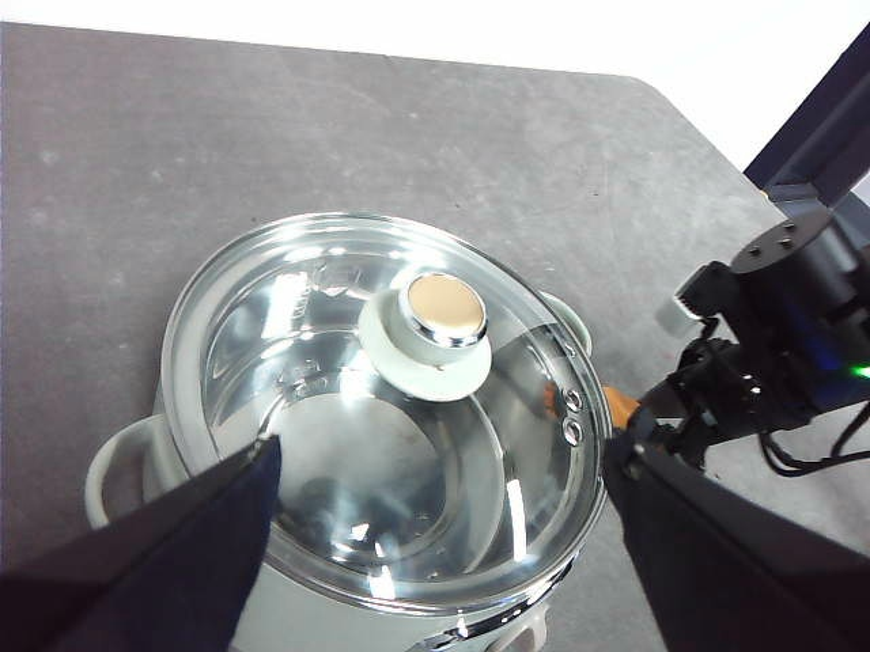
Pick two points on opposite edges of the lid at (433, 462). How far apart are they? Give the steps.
Physical size: about 23.3 cm
Opposite edges: (238, 240), (540, 583)
Size in the image = sqrt((540 - 238)^2 + (583 - 240)^2) = 457 px
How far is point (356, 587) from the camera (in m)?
0.248
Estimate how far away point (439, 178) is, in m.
0.692
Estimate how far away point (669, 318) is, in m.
0.436
